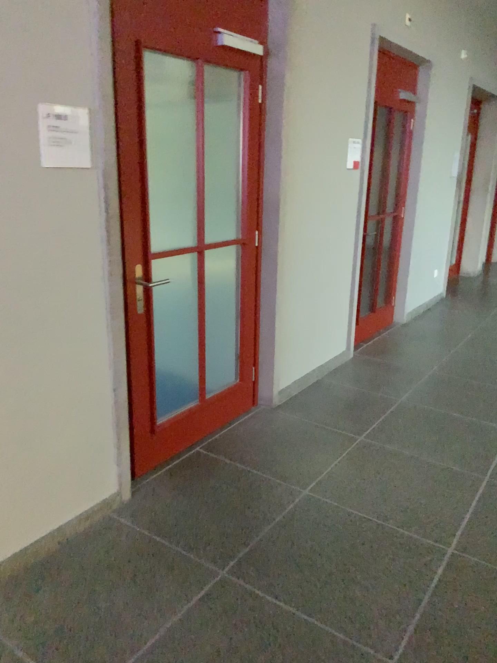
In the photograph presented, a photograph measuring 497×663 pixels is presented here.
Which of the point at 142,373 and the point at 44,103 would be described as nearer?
the point at 44,103

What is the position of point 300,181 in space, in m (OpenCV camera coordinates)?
(0.33, -0.89, 3.43)

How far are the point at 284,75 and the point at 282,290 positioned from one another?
1254 mm

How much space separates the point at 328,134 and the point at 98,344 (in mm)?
2231

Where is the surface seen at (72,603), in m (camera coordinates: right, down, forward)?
(-0.62, 0.99, 1.95)

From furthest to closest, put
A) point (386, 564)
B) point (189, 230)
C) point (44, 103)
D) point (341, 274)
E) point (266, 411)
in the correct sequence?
point (341, 274) → point (266, 411) → point (189, 230) → point (386, 564) → point (44, 103)

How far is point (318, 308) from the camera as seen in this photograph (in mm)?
3953

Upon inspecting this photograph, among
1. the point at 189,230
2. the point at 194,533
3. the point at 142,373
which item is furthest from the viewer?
the point at 189,230

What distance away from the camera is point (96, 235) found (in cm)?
218

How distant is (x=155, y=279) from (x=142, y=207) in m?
0.37

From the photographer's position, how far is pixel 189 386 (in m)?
2.94

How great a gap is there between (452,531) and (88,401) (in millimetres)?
1656

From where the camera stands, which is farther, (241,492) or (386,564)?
(241,492)

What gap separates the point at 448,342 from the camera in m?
4.91

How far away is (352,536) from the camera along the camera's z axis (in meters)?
2.34

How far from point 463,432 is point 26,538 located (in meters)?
2.42

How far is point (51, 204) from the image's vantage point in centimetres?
198

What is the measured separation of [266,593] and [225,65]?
7.80 feet

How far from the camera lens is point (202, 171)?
3.18 metres

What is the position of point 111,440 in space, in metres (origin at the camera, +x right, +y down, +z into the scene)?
(-0.61, 0.52, 2.46)

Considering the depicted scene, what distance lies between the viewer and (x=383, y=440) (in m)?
3.15

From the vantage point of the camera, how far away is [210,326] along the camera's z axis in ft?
11.7

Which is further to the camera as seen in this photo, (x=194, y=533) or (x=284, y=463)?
(x=284, y=463)
